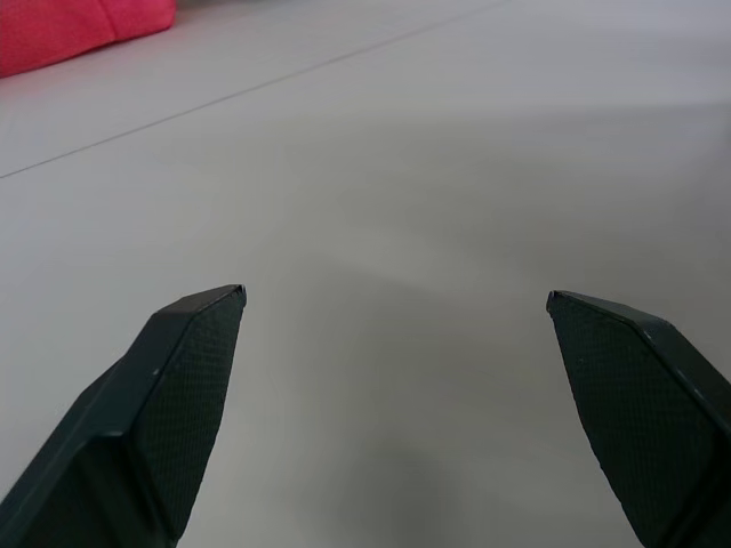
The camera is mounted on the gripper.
From where the camera sits, does the surface at (158, 333) lie nearer than the surface at (158, 115)?
(a) Yes
(b) No
(a)
Distance of the surface at (34, 71) relative to the surface at (152, 501)?
(a) 15.6 in
(b) 59.2 in
(c) 8.0 in
(d) 30.4 in
(a)
the camera and the surface at (677, 405) more than 5 in apart?
(a) Yes
(b) No
(b)
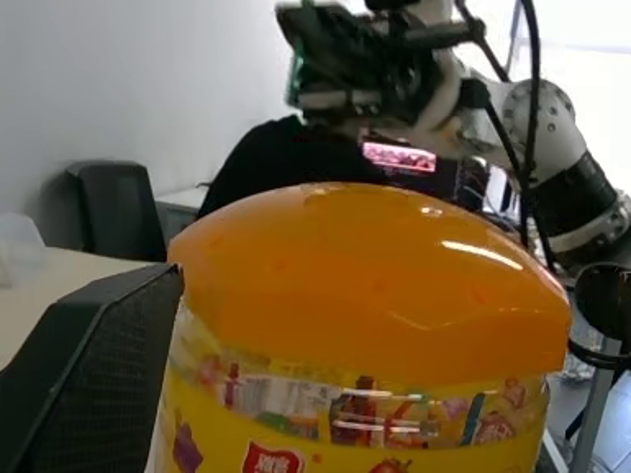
From where the camera sits, does the surface at (548, 180) lie nearer than the surface at (379, 434)?
(a) No
(b) Yes
(a)
Distance of the surface at (548, 180) relative to the surface at (336, 94)?
(a) 1.8 in
(b) 3.4 in
(c) 6.4 in
(c)
the camera and the surface at (336, 94) more than 6 in apart?
(a) No
(b) Yes
(b)
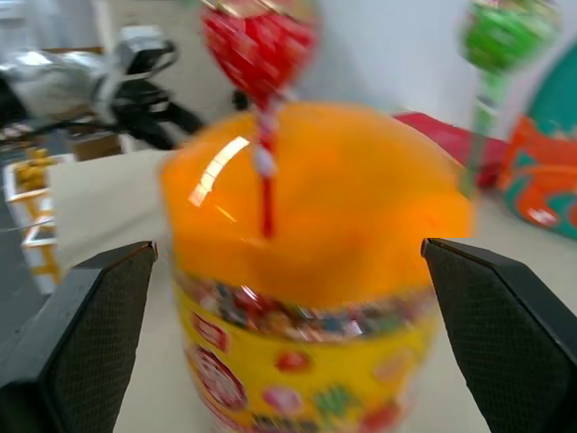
From where the camera sits, does the surface at (566, 118) lie nearer than the surface at (203, 392)?
(a) No
(b) Yes
(a)
Distance of the surface at (203, 392) relative to the surface at (523, 372)?
(a) 3.9 in
(b) 11.9 in
(c) 2.2 in
(d) 6.8 in
(d)
the camera and the surface at (560, 79) more than 30 in apart?
(a) Yes
(b) No
(b)
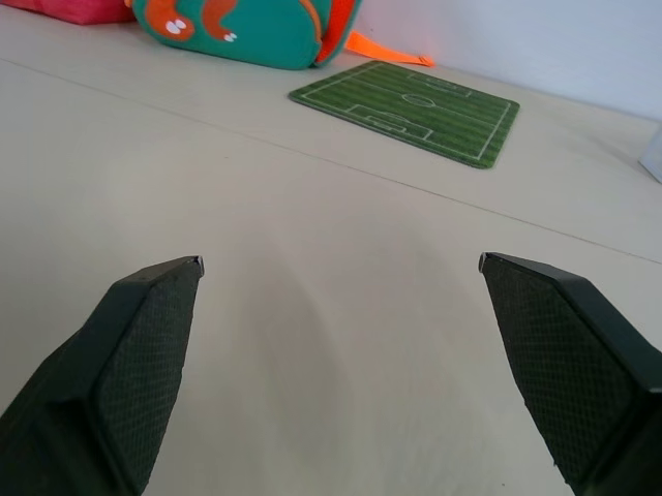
From where the camera sits, does the surface at (113, 343) lie nearer than the surface at (367, 237)?
(a) Yes
(b) No
(a)
Distance of the surface at (498, 299) relative to the surface at (363, 210)?
(a) 5.9 in
(b) 3.6 in
(a)
the camera and the surface at (498, 299) more than 8 in apart?
(a) No
(b) Yes
(a)
